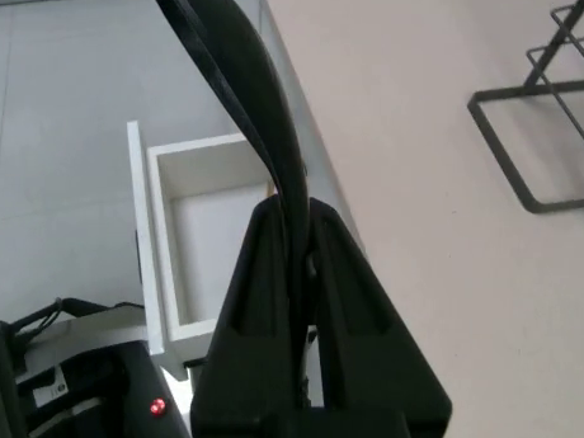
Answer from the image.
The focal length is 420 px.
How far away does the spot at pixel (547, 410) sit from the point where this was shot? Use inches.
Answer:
10.0 in
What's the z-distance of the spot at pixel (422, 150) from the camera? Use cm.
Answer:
34.7 cm
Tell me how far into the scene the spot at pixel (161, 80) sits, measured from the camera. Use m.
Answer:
1.425 m
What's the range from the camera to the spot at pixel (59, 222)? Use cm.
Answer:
115.5 cm
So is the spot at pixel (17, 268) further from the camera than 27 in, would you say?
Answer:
yes
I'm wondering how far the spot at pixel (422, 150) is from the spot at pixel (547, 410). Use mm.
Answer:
202 mm
